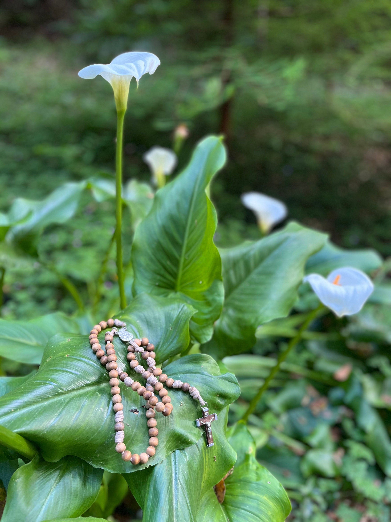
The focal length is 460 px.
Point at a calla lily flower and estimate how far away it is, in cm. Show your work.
Pixel: (122, 72)
Edge pixels: (85, 79), (159, 60)
Apparent size = sqrt((159 - 85)^2 + (79 - 60)^2) = 76 px
Physical size ≈ 7.7 cm
Distance from the camera = focal length * physical size / apparent size = 460 * 7.7 / 76 = 46.6 cm
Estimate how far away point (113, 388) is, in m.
0.446
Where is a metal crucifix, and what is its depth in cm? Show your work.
Pixel: (207, 425)
Edge pixels: (205, 407), (209, 447)
Apparent size = sqrt((209 - 205)^2 + (447 - 407)^2) = 40 px
Physical size ≈ 3.9 cm
Distance from the camera = focal length * physical size / apparent size = 460 * 3.9 / 40 = 44.9 cm
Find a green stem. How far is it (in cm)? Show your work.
Pixel: (120, 205)
Edge pixels: (118, 111), (121, 309)
Apparent size = sqrt((121 - 118)^2 + (309 - 111)^2) = 198 px
Physical size ≈ 23.5 cm
Distance from the camera = focal length * physical size / apparent size = 460 * 23.5 / 198 = 54.6 cm
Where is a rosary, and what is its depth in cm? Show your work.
Pixel: (137, 387)
Edge pixels: (101, 321), (208, 446)
Apparent size = sqrt((208 - 101)^2 + (446 - 321)^2) = 165 px
Physical size ≈ 16.3 cm
Distance from the camera = focal length * physical size / apparent size = 460 * 16.3 / 165 = 45.4 cm
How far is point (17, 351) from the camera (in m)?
0.572
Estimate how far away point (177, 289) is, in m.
0.637
